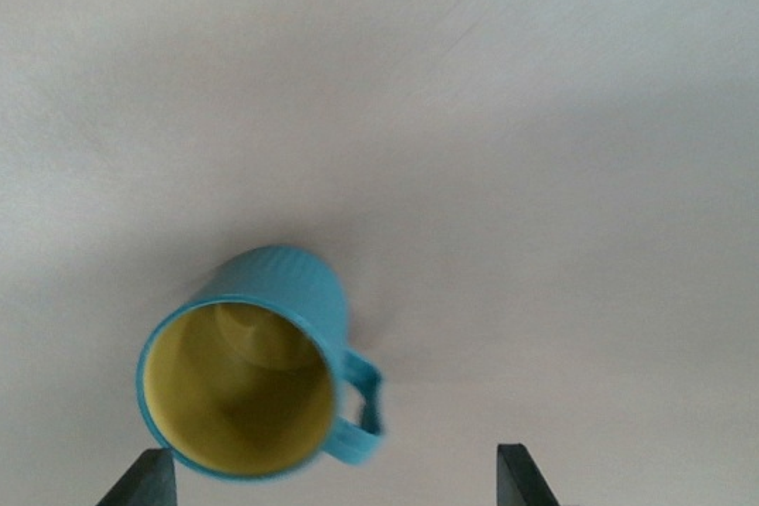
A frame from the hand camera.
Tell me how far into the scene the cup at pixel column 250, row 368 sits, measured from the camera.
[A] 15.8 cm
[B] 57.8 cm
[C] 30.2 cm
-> C
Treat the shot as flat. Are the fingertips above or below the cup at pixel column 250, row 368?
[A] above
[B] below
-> B
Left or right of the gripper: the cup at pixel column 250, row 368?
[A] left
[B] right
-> A
